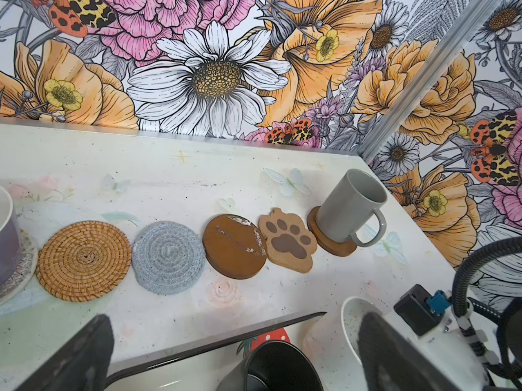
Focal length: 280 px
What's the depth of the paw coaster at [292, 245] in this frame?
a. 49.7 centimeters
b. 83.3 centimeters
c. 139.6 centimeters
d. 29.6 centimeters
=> a
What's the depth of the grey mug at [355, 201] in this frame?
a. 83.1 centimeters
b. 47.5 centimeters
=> b
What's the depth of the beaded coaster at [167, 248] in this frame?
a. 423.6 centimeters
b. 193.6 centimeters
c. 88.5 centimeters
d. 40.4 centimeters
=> d
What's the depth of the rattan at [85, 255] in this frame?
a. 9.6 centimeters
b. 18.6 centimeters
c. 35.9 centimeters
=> c
